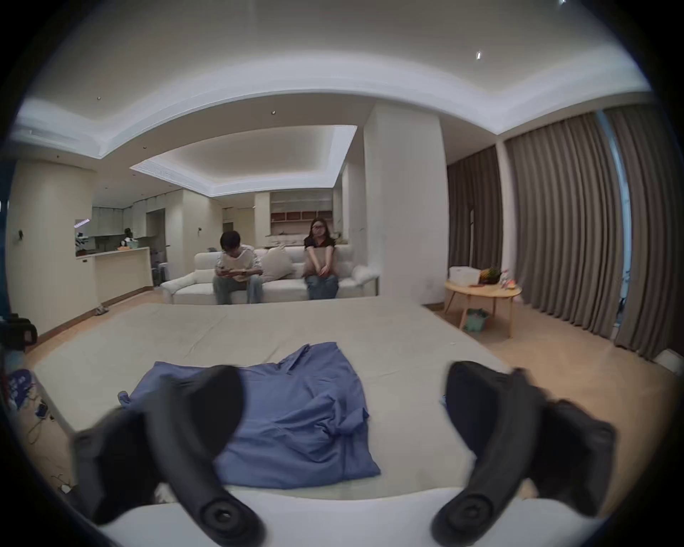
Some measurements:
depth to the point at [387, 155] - 6ft
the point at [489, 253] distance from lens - 9ft
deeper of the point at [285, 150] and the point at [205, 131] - the point at [285, 150]
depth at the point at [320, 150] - 12ft
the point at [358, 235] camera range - 13ft
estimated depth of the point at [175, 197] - 12ft
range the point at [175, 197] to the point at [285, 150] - 11ft
